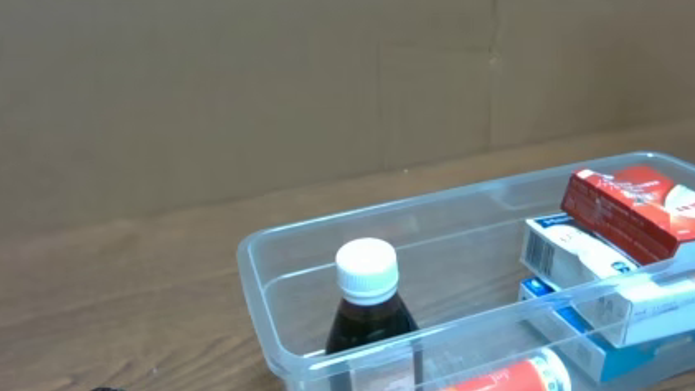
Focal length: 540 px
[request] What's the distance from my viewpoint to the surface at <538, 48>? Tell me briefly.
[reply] Approximately 65.6 centimeters.
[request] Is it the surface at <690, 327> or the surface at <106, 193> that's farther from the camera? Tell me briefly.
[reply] I think the surface at <106, 193>.
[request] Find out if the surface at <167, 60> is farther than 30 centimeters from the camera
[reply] yes
